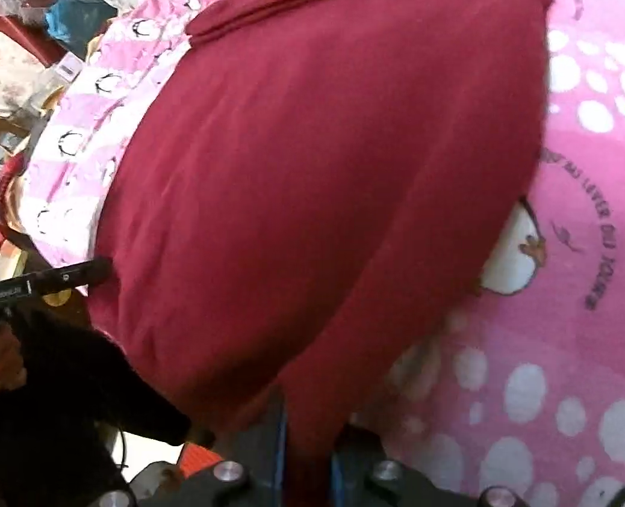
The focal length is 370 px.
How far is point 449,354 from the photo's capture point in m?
0.10

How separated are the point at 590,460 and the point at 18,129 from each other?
76.01 inches

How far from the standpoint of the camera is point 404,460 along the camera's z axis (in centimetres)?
10.0

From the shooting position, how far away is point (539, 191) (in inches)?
3.94

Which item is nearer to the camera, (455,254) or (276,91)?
(455,254)

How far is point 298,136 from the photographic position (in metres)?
0.16

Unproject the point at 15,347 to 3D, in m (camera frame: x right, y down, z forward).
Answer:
(-0.265, 0.074, 0.242)

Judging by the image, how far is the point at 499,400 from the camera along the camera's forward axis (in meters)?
0.09

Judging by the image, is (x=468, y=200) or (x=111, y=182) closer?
(x=468, y=200)

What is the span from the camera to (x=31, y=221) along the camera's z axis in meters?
0.52

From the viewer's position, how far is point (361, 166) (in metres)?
0.14

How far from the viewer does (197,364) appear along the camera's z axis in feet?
0.49

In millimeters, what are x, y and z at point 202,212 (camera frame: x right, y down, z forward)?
(-57, -23, 187)

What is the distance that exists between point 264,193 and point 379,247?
65 millimetres

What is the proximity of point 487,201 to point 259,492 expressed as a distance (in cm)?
10.2

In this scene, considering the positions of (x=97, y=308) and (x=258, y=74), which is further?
(x=97, y=308)

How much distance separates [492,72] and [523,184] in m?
0.05

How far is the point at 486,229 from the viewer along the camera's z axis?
103 mm

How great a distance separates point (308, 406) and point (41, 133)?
0.78m

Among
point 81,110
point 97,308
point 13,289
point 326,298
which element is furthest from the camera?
point 81,110

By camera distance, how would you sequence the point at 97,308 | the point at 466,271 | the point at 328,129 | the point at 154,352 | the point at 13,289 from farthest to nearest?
the point at 97,308
the point at 13,289
the point at 154,352
the point at 328,129
the point at 466,271

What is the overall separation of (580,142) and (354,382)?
108mm

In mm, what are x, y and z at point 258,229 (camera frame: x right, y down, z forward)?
(-23, -10, 156)
